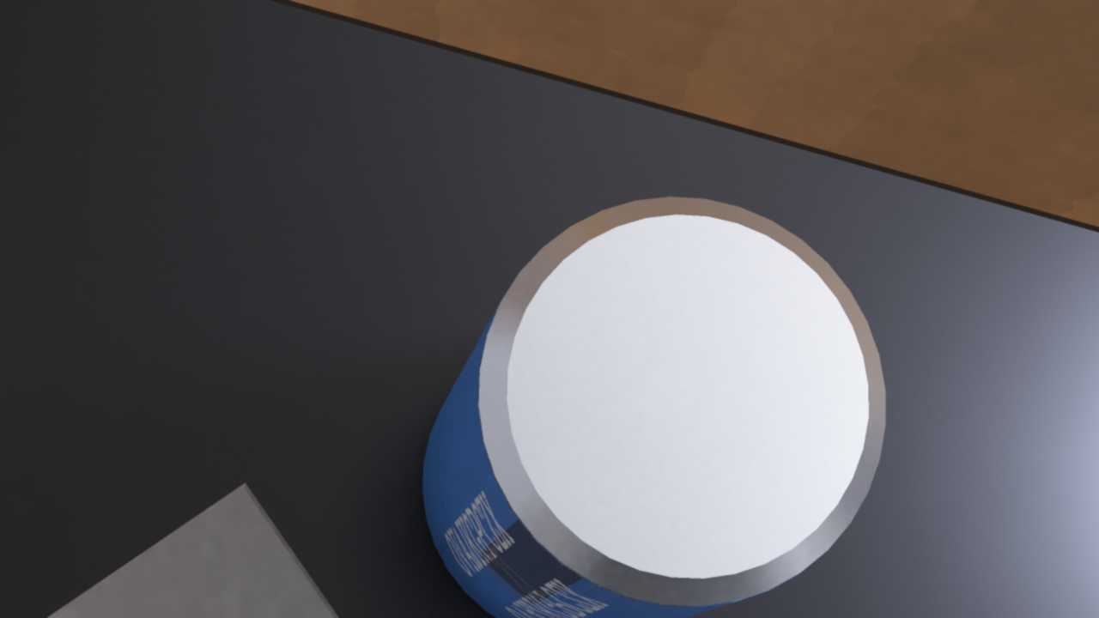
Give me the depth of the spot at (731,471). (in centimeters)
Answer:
34.0 centimeters
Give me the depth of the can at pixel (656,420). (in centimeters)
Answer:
34.0 centimeters
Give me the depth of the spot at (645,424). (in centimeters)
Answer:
34.0 centimeters
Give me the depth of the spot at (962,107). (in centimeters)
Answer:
112.0 centimeters
